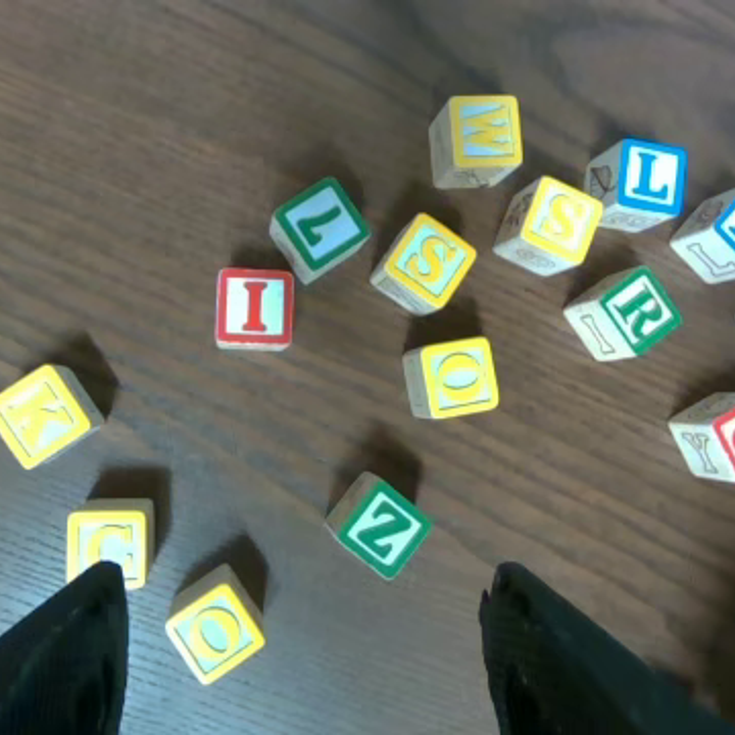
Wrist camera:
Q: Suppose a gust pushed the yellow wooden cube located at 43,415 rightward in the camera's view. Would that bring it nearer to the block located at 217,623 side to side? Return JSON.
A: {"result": "yes"}
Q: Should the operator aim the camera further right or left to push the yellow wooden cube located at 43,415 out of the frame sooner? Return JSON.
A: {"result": "right"}
